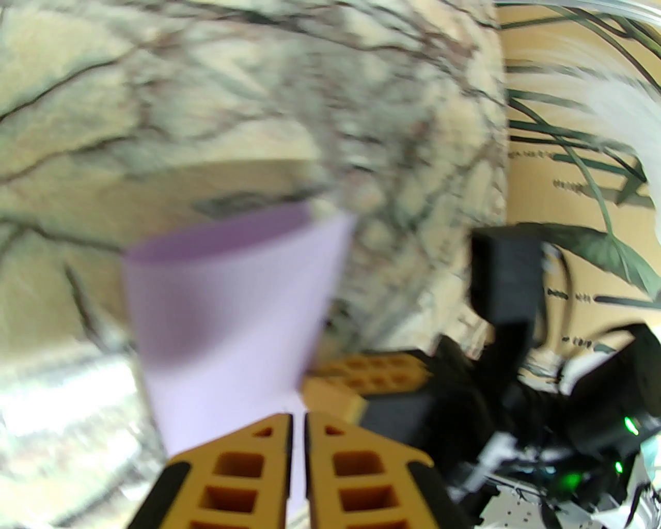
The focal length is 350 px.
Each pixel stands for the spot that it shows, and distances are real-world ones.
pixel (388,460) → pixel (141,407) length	10 cm
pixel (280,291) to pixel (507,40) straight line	60 cm
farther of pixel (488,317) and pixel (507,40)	Pixel (507,40)
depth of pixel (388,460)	6 cm
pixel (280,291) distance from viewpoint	15 cm
